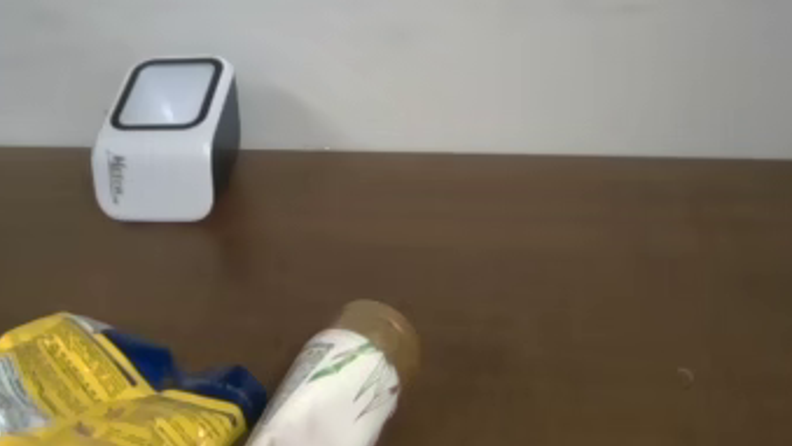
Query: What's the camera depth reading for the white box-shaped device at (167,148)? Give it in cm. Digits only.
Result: 52.8
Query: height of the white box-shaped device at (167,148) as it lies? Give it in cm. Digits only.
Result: 8.6
